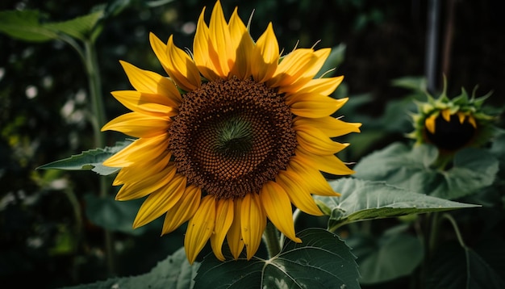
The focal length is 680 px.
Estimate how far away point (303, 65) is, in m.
0.550
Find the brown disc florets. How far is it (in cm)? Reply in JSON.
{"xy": [231, 137], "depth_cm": 60.3}
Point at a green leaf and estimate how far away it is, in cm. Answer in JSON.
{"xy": [377, 202], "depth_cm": 58.3}
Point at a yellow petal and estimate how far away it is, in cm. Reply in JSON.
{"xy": [240, 47], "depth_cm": 54.0}
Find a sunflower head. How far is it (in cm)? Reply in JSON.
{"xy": [452, 122], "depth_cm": 73.4}
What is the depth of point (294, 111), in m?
0.577
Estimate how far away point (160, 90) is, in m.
0.562
